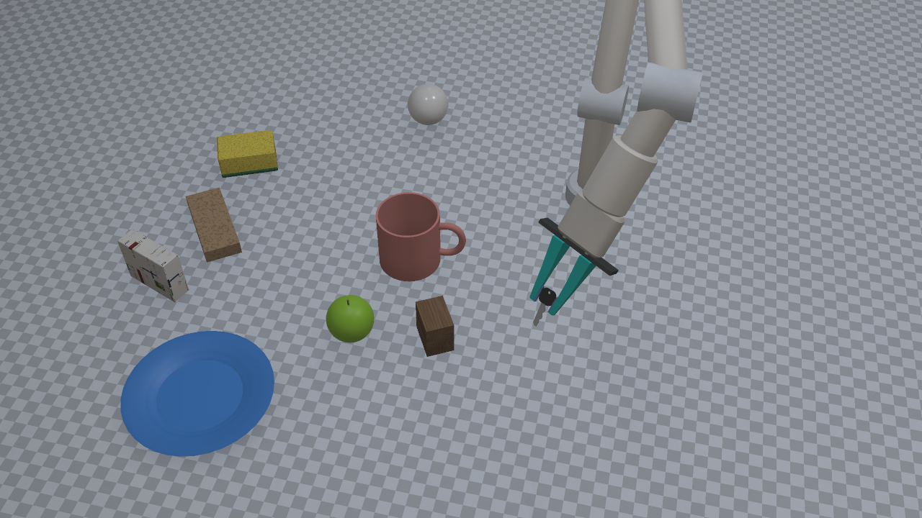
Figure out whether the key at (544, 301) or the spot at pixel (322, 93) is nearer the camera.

The key at (544, 301).

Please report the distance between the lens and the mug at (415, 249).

Approximately 1.27 m.

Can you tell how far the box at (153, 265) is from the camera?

The camera is 1.24 m from the box at (153, 265).

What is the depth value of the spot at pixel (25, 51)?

The depth is 1.68 m.

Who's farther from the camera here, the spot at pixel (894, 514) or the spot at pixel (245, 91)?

The spot at pixel (245, 91).

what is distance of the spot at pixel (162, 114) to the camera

The spot at pixel (162, 114) sits about 1.56 m away.

